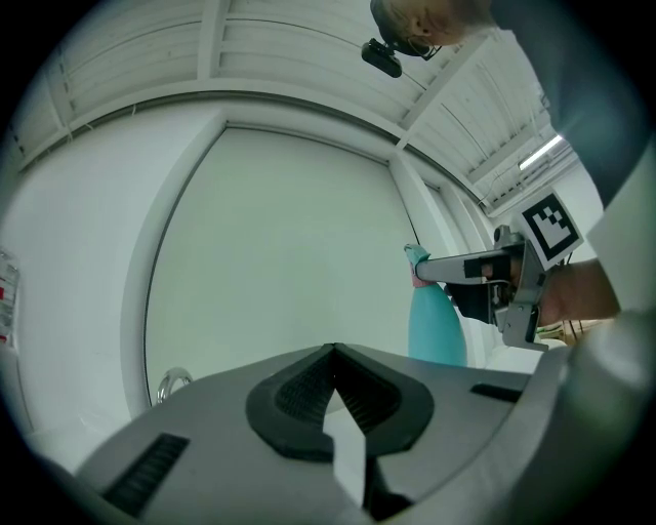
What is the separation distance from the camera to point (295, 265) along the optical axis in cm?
65.3

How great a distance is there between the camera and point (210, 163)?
68.3 centimetres

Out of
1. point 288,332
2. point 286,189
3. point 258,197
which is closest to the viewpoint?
point 288,332

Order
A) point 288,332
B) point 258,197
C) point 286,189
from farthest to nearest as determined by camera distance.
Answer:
point 286,189
point 258,197
point 288,332

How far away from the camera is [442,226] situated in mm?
1025

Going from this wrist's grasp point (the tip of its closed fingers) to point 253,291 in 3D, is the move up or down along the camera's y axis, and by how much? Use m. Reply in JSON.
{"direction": "down", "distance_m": 0.055}

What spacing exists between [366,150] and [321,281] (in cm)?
140.8

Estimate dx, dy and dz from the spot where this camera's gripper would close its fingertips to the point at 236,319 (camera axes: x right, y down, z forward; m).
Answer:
(-0.343, 0.148, 0.376)

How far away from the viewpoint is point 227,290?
0.510 m

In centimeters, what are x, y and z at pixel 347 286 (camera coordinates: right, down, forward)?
(8.3, 10.8, 70.5)

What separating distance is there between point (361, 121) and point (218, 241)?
1701 mm

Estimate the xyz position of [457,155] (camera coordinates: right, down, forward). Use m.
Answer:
(1.795, -1.523, 1.538)

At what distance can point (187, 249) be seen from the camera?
0.497 m

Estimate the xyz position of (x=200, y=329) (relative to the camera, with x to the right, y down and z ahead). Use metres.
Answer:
(-0.453, 0.233, 0.422)

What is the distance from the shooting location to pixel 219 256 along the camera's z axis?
54.4cm

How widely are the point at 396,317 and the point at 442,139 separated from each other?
7.200 feet

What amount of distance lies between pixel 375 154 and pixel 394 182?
1.158 ft

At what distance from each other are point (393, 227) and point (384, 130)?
4.037 feet

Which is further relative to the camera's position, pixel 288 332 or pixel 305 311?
pixel 305 311

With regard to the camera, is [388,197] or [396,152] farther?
[396,152]

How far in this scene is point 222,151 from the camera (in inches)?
29.48

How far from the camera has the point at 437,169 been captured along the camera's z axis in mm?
1620

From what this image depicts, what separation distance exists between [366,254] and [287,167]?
28.96 inches

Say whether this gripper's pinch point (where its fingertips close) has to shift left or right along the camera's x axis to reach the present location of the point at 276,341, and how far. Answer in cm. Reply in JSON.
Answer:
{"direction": "left", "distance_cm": 20.3}

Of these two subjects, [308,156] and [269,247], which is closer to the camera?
[269,247]

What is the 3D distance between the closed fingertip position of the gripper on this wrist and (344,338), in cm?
56.1

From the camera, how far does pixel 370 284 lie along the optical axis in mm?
758
